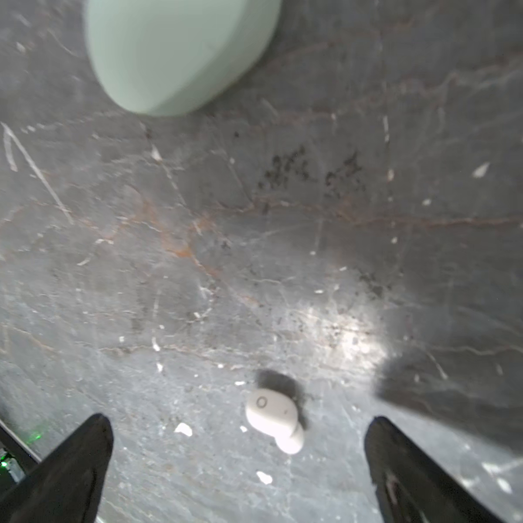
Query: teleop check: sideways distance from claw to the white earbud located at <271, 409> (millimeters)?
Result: 14 right
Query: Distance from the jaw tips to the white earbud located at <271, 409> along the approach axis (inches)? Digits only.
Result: 0.8
